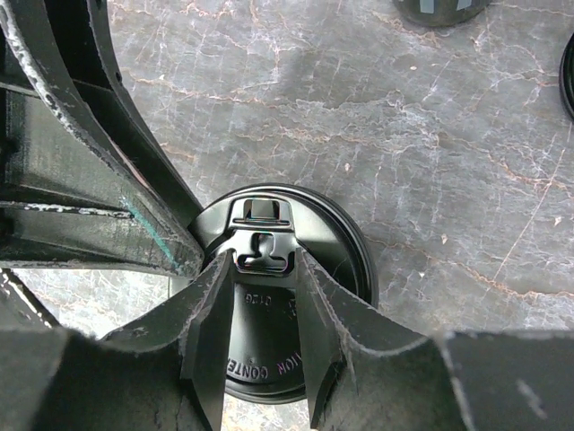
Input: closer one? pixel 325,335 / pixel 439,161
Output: Pixel 325,335.
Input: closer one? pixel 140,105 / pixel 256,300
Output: Pixel 256,300.
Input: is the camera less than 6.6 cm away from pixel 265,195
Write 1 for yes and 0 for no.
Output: 0
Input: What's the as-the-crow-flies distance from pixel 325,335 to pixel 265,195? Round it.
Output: 8 cm.
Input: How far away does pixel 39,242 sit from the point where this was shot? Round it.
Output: 14 cm.
